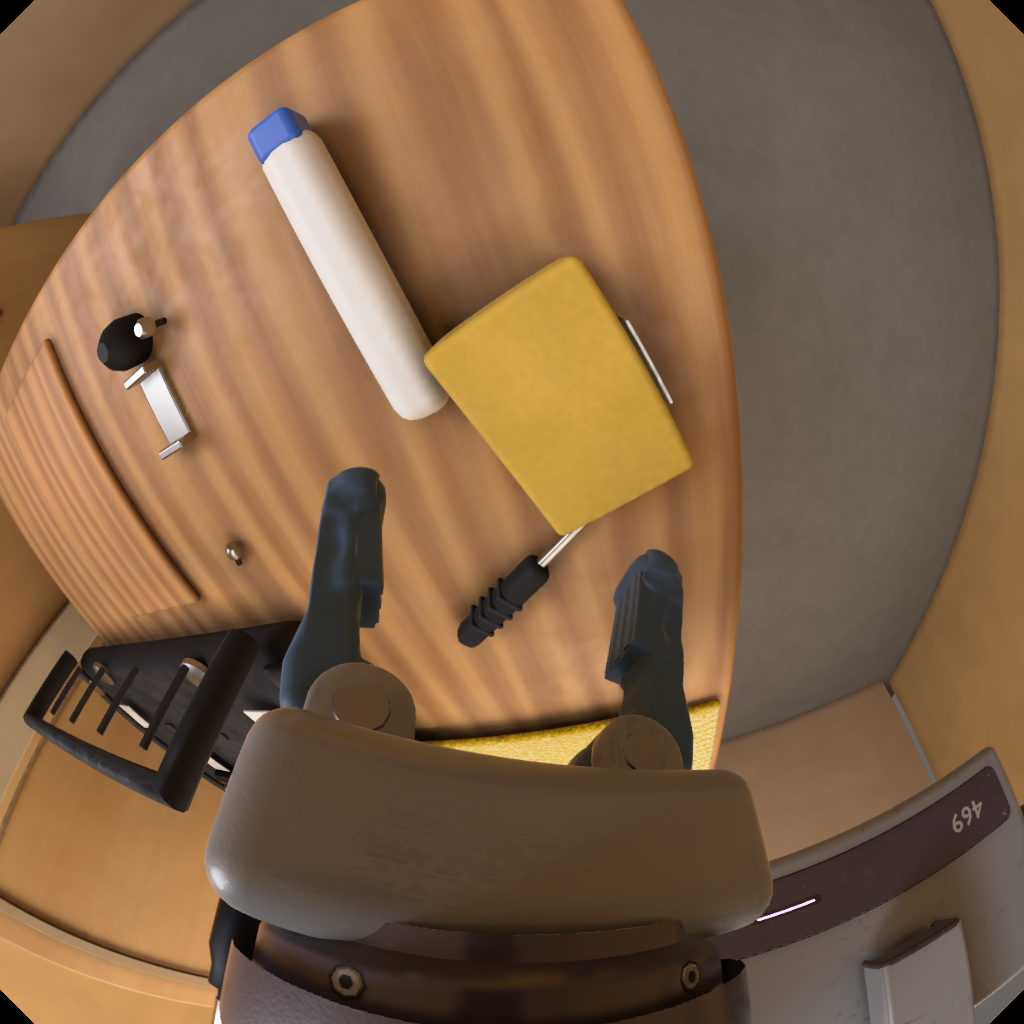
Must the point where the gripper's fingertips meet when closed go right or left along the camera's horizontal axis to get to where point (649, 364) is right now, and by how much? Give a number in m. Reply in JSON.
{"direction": "right", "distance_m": 0.069}

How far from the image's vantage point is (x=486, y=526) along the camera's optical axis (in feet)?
1.037

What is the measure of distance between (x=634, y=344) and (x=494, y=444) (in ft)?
0.294

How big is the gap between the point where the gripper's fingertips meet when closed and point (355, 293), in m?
0.163

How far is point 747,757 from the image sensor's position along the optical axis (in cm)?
187.5

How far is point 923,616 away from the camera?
147.9 centimetres

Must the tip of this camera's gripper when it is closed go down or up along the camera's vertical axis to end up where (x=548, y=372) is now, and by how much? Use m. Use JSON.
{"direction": "up", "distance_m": 0.074}

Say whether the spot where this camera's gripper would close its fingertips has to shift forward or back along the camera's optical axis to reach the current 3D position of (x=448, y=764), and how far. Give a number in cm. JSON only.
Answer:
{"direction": "back", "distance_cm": 8.1}

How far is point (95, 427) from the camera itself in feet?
0.873

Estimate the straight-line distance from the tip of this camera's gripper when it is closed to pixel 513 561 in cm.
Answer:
21.4

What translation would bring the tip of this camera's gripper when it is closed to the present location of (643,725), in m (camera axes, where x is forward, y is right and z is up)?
(-0.052, 0.026, -0.033)

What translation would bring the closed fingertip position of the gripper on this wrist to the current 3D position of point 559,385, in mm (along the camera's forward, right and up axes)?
(73, 24, 69)

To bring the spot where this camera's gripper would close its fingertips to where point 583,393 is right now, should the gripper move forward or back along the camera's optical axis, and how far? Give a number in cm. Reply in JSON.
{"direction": "forward", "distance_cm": 7.5}

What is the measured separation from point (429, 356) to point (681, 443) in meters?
0.137

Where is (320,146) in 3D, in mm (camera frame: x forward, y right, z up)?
(152, -105, 200)

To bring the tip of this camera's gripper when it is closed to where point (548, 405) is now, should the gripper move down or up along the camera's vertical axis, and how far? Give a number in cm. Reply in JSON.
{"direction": "up", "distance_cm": 6.0}

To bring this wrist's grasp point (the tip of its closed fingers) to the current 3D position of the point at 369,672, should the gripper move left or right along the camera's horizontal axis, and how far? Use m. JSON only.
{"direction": "left", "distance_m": 0.023}

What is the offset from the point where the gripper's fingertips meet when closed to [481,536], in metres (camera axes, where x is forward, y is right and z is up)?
(0.199, -0.022, -0.011)

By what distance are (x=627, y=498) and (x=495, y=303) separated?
12.5 cm

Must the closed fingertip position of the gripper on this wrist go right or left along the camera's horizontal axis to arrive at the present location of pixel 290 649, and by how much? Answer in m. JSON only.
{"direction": "left", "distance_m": 0.038}
